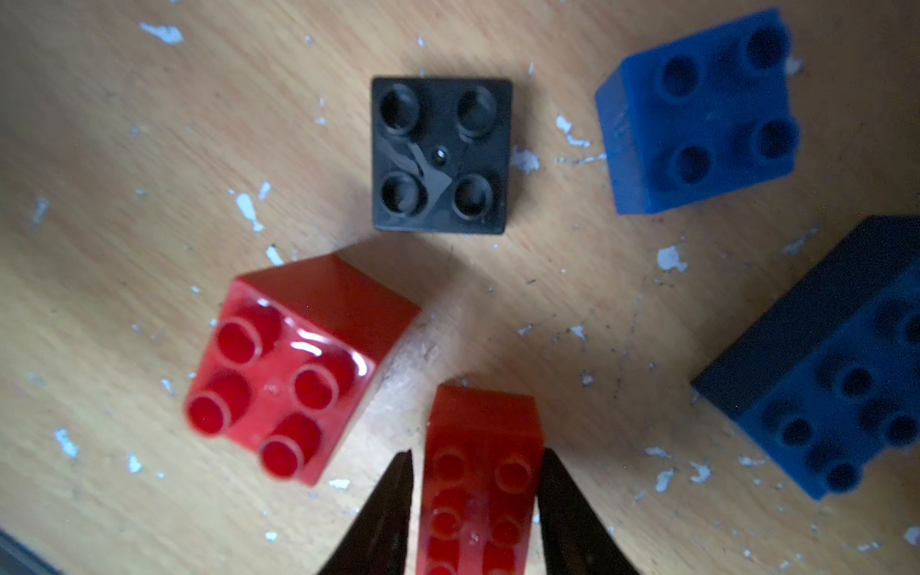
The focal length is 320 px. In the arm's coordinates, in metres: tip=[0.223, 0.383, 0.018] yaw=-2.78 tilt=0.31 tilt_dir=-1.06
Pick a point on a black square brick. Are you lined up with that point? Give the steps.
Black square brick: pixel (442, 154)
Spot straight below the gripper: (467, 469)
Gap right in the image ≈ -0.006 m
Gap up in the image ≈ 0.080 m
Image right, in the arm's axes = (cos(yaw), sin(yaw)) = (cos(-2.78), sin(-2.78)) = (-0.935, -0.354)
Image up, in the arm's axes = (-sin(yaw), cos(yaw)) = (0.354, -0.935)
Move = gap right · image right + gap up · image up = -0.006 · (-0.935, -0.354) + 0.080 · (0.354, -0.935) = (0.034, -0.073) m
Target = tip + move = (0.223, 0.383) + (0.034, -0.073) = (0.257, 0.310) m
Distance to move = √(0.034² + (-0.073)²) = 0.081 m
Lined up (within 0.02 m)? 0.081 ≥ 0.02, so no
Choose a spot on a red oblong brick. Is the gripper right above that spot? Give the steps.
Red oblong brick: pixel (480, 433)
Spot straight below the gripper: (467, 469)
Gap right in the image ≈ 0.004 m
Gap up in the image ≈ 0.018 m
Image right, in the arm's axes = (cos(yaw), sin(yaw)) = (cos(-2.78), sin(-2.78)) = (-0.935, -0.354)
Image up, in the arm's axes = (-sin(yaw), cos(yaw)) = (0.354, -0.935)
Move = gap right · image right + gap up · image up = 0.004 · (-0.935, -0.354) + 0.018 · (0.354, -0.935) = (0.003, -0.018) m
Target = tip + move = (0.223, 0.383) + (0.003, -0.018) = (0.226, 0.365) m
Distance to move = √(0.003² + (-0.018)²) = 0.018 m
Lined up (within 0.02 m)? 0.018 < 0.02, so yes
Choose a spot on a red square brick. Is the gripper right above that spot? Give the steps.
Red square brick: pixel (293, 378)
Spot straight below the gripper: (467, 469)
Gap right in the image ≈ -0.031 m
Gap up in the image ≈ 0.040 m
Image right, in the arm's axes = (cos(yaw), sin(yaw)) = (cos(-2.78), sin(-2.78)) = (-0.935, -0.354)
Image up, in the arm's axes = (-sin(yaw), cos(yaw)) = (0.354, -0.935)
Move = gap right · image right + gap up · image up = -0.031 · (-0.935, -0.354) + 0.040 · (0.354, -0.935) = (0.043, -0.026) m
Target = tip + move = (0.223, 0.383) + (0.043, -0.026) = (0.266, 0.357) m
Distance to move = √(0.043² + (-0.026)²) = 0.050 m
Lined up (within 0.02 m)? 0.050 ≥ 0.02, so no
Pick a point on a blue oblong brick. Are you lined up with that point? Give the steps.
Blue oblong brick: pixel (836, 389)
Spot straight below the gripper: (467, 469)
Gap right in the image ≈ 0.084 m
Gap up in the image ≈ 0.032 m
Image right, in the arm's axes = (cos(yaw), sin(yaw)) = (cos(-2.78), sin(-2.78)) = (-0.935, -0.354)
Image up, in the arm's axes = (-sin(yaw), cos(yaw)) = (0.354, -0.935)
Move = gap right · image right + gap up · image up = 0.084 · (-0.935, -0.354) + 0.032 · (0.354, -0.935) = (-0.067, -0.060) m
Target = tip + move = (0.223, 0.383) + (-0.067, -0.060) = (0.156, 0.323) m
Distance to move = √((-0.067)² + (-0.060)²) = 0.090 m
Lined up (within 0.02 m)? 0.090 ≥ 0.02, so no
